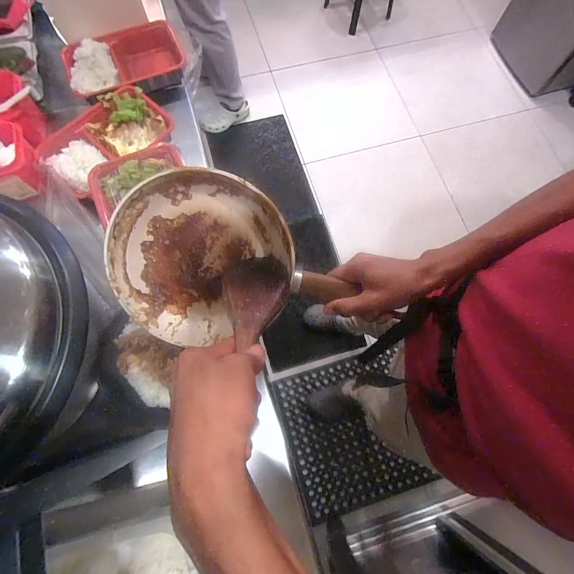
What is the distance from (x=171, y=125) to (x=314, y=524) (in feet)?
3.947

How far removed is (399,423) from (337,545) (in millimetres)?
425

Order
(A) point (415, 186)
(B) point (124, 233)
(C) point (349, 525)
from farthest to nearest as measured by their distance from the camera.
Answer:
(A) point (415, 186), (C) point (349, 525), (B) point (124, 233)

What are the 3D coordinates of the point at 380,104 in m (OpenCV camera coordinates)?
(0.452, -0.884, 1.558)

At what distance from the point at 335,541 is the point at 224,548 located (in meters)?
1.100

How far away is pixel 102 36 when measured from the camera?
62.0cm

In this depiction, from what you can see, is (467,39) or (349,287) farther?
(467,39)

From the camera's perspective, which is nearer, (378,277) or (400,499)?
(378,277)

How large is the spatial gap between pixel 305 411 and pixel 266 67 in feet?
5.184

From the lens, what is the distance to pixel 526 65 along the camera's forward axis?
1.538 meters

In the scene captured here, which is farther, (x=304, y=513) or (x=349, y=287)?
(x=304, y=513)

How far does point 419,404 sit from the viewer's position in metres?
0.400

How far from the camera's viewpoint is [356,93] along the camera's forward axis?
61.60 inches

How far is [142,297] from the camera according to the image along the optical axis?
15.16 inches

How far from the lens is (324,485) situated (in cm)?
111.2

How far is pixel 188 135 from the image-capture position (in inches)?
23.25

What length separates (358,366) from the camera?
119.7 cm

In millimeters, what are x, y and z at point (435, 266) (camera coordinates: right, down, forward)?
(162, -22, 352)

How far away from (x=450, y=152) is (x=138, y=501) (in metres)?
1.666

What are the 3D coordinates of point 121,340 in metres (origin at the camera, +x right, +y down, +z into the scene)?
(-0.230, 0.074, 0.448)

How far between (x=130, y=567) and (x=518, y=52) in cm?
228.6

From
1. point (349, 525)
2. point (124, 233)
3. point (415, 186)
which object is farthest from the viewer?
point (415, 186)

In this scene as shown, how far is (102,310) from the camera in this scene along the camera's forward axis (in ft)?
1.618
